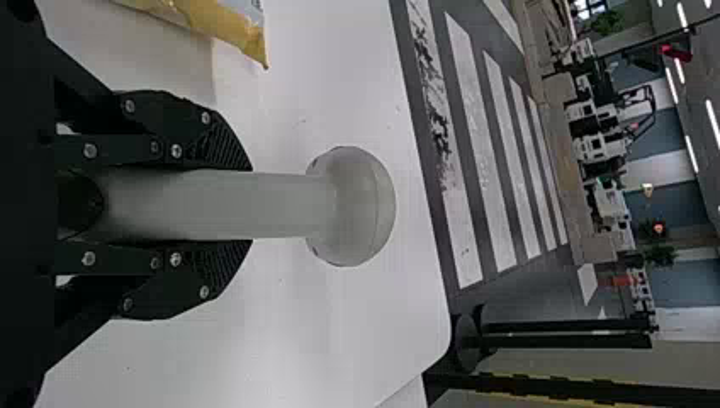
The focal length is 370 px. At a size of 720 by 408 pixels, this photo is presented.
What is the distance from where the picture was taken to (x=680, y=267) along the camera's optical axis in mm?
11107

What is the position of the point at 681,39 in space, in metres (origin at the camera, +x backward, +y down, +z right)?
(-4.843, -2.148, 4.176)

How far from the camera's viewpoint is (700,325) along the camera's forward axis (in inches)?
424.63

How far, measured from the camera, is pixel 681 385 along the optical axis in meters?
1.666

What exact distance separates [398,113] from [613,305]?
1012.2 cm

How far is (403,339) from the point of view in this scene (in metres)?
0.392

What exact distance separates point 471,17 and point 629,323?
315.7 cm

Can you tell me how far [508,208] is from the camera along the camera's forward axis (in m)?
3.456

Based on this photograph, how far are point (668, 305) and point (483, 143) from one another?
12.081 m

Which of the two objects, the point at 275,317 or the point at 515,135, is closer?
the point at 275,317

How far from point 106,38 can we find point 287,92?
14.2 cm

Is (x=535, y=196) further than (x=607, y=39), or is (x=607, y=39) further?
(x=607, y=39)

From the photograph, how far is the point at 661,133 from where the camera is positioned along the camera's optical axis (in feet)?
37.129

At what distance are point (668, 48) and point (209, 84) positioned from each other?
21.622 ft

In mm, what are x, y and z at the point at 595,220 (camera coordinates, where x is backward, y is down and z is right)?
(-8036, 390, 5030)

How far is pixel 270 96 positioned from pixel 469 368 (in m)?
2.133

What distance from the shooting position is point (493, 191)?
318.9 centimetres

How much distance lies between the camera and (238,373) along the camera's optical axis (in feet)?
0.789

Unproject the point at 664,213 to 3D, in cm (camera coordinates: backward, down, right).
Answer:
(-1130.6, 33.9, 924.9)

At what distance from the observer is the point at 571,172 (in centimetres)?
658.1

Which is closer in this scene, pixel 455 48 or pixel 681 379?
pixel 681 379

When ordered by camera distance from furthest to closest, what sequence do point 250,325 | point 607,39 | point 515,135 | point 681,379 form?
1. point 607,39
2. point 515,135
3. point 681,379
4. point 250,325

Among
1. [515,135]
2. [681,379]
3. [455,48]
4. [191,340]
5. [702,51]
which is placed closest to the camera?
[191,340]
